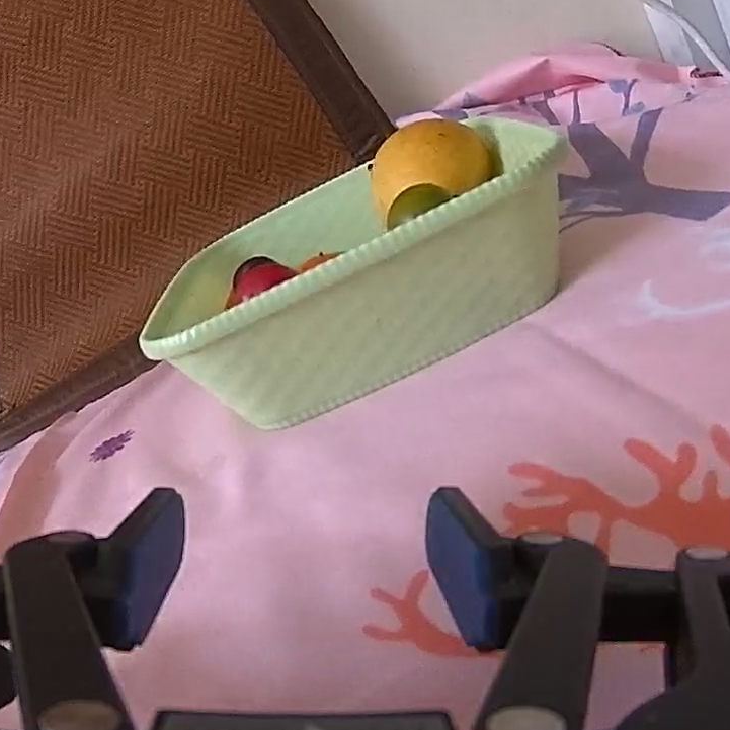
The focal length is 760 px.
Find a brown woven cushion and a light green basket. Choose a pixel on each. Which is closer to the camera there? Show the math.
Brown woven cushion: pixel (113, 80), depth: about 50.2 cm
Light green basket: pixel (406, 295), depth: about 25.5 cm
Depths: 25.5 < 50.2
Closer: light green basket
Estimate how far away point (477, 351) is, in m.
0.263
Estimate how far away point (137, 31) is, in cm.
49.2
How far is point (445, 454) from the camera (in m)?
0.219
